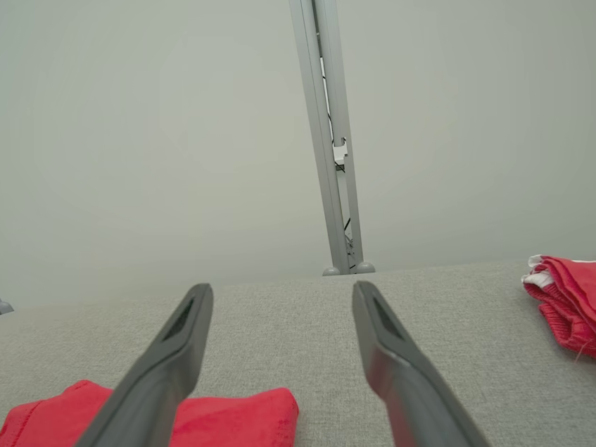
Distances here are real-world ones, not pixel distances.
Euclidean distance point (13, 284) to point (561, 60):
1327 mm
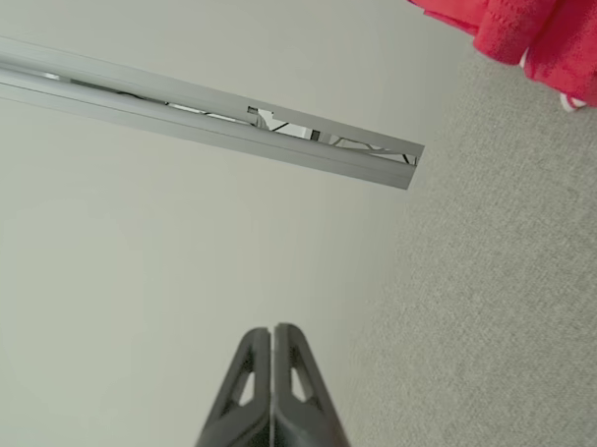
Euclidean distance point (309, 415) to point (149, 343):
795 mm
